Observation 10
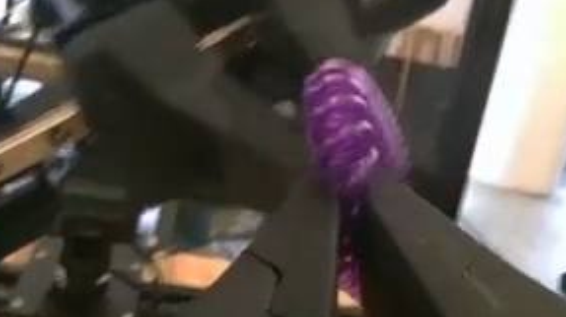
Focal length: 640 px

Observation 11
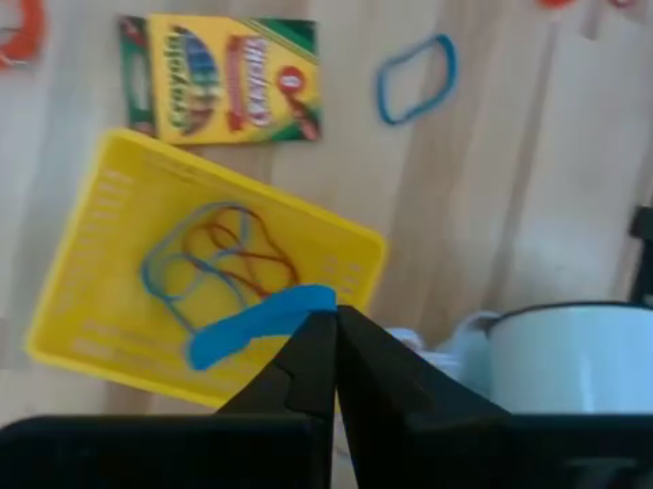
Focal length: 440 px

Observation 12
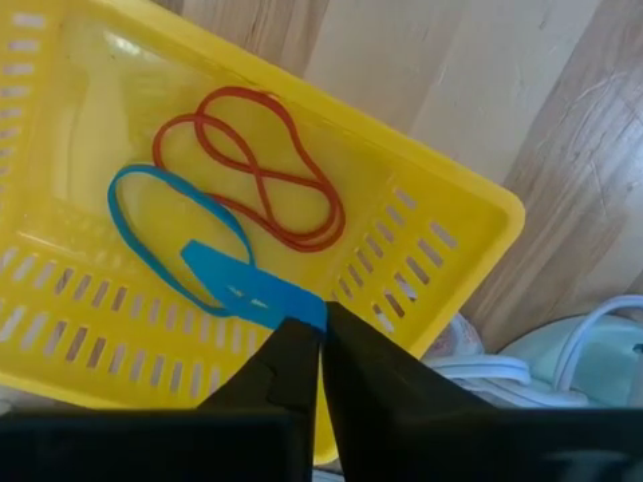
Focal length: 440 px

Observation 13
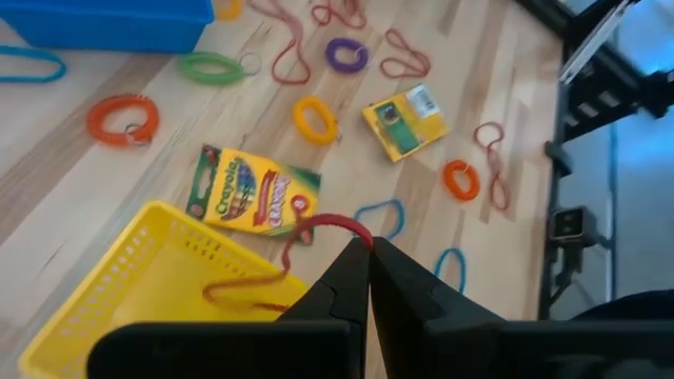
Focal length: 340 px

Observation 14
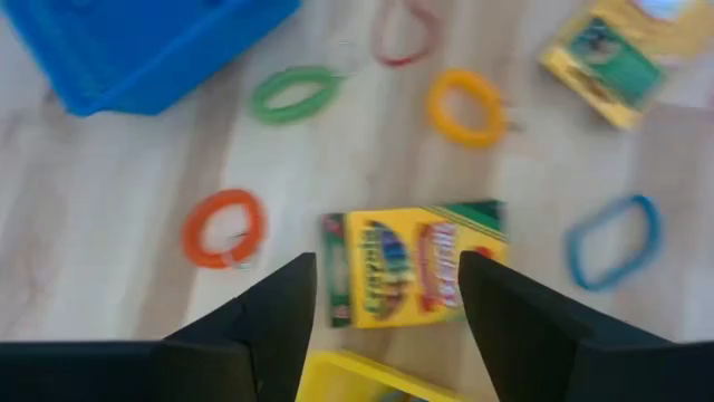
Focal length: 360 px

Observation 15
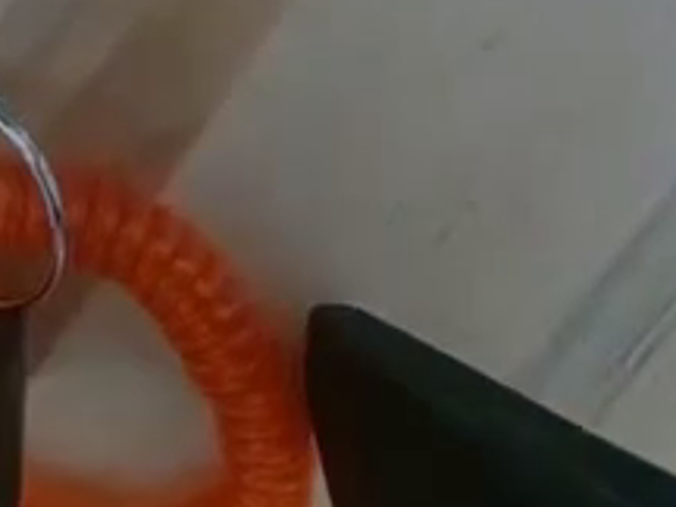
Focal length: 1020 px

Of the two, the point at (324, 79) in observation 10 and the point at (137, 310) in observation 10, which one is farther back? the point at (137, 310) in observation 10
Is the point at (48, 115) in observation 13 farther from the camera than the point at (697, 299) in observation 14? yes
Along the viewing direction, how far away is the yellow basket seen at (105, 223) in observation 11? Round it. 0.22 metres
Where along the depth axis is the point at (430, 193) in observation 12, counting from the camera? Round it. 0.14 metres
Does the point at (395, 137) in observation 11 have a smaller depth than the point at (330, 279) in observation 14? no
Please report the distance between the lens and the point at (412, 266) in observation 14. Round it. 0.22 metres
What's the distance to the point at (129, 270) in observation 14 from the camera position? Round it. 0.23 metres
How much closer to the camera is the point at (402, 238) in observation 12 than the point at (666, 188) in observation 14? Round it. 0.08 metres
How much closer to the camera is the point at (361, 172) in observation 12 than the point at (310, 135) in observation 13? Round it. 0.19 metres
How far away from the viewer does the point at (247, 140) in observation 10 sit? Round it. 0.15 metres
